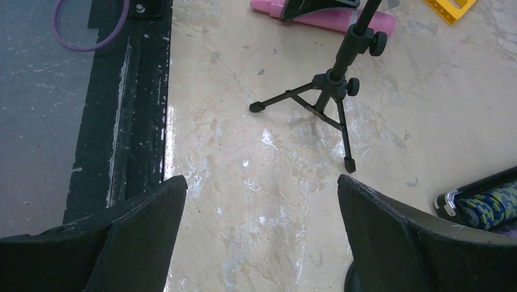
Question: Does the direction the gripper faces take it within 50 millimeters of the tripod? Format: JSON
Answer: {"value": false}

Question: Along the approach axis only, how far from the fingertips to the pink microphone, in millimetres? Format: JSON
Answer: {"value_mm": 365}

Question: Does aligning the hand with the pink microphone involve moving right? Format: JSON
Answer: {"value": true}

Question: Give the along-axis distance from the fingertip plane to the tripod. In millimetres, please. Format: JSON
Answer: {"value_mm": 178}

